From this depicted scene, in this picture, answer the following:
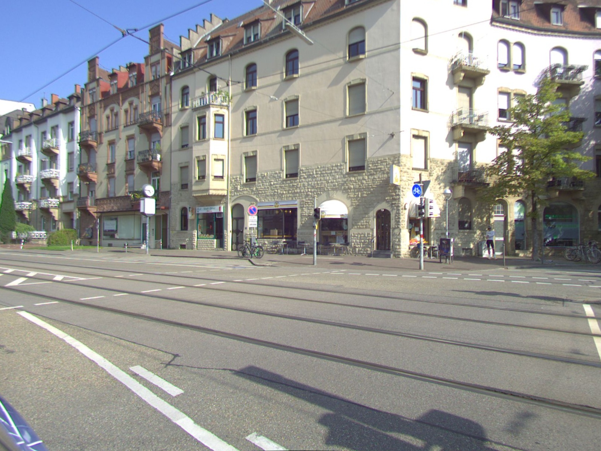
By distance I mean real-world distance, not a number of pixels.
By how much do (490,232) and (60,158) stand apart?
46869mm

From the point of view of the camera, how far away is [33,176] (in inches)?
1946

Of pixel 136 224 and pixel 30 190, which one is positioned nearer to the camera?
pixel 136 224

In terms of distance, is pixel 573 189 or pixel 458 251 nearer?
pixel 458 251

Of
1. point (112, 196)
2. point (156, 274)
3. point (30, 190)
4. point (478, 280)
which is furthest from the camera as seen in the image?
point (30, 190)

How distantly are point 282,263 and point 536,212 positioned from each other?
14394 millimetres

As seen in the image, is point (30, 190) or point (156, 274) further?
point (30, 190)

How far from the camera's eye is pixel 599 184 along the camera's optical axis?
84.3ft

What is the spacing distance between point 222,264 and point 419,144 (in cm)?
1359

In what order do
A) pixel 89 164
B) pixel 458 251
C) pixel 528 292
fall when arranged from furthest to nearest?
pixel 89 164, pixel 458 251, pixel 528 292

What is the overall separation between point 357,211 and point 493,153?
32.4 feet

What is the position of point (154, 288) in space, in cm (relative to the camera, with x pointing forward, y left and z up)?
(1022, 397, -168)

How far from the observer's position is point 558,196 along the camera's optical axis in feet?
81.2

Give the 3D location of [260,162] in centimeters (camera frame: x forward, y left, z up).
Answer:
(2755, 291, 452)

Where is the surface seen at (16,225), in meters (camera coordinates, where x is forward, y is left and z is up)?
(43.80, 33.15, 0.02)

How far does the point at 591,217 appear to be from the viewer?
25.6m

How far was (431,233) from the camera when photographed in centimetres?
2244

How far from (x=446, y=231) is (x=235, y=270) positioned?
13232mm

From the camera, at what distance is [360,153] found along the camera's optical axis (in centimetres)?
2326

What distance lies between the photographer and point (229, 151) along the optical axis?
96.3 feet

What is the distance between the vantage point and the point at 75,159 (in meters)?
43.1

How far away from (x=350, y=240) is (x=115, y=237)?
1351 inches

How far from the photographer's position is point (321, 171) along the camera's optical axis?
24.6 meters
